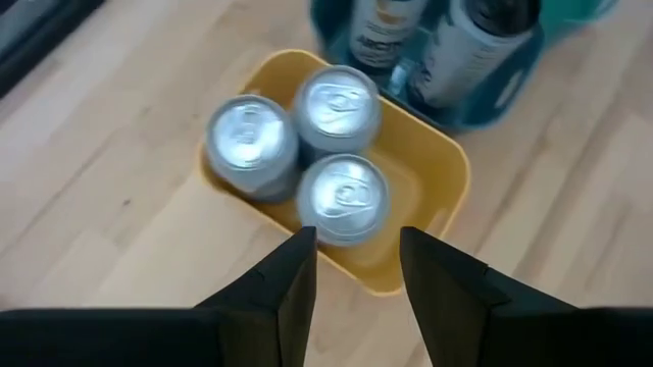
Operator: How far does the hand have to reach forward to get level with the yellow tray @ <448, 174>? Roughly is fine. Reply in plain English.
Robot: Depth-wise, along the approach, the yellow tray @ <448, 174> lies in front of the fingers by 19 centimeters.
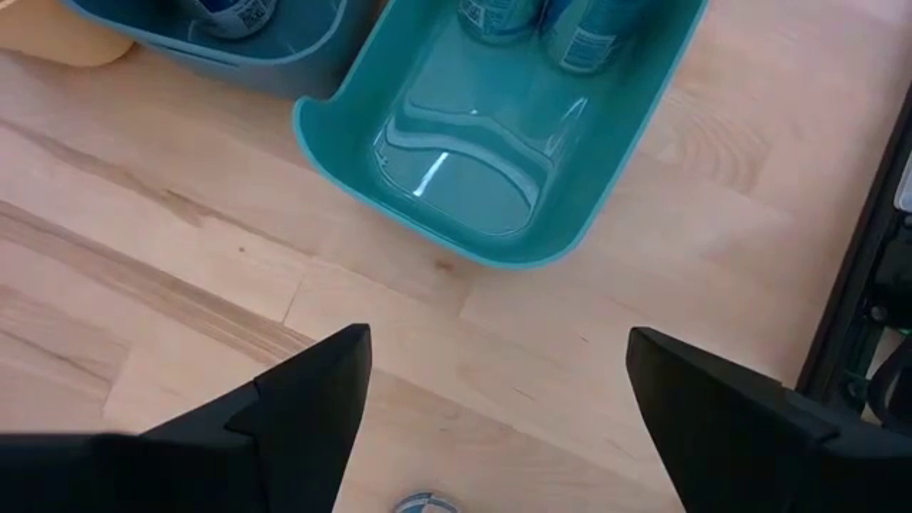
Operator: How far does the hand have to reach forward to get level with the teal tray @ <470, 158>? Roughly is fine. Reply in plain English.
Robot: Depth-wise, along the approach, the teal tray @ <470, 158> lies in front of the fingers by 19 centimeters.
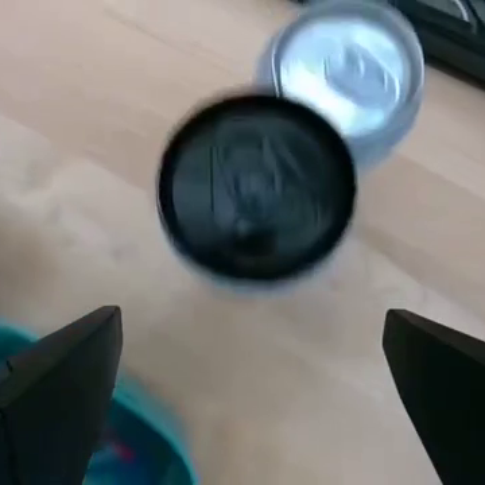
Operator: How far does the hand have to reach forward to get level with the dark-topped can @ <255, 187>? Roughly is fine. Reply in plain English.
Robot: Depth-wise, along the approach, the dark-topped can @ <255, 187> lies in front of the fingers by 2 centimeters.
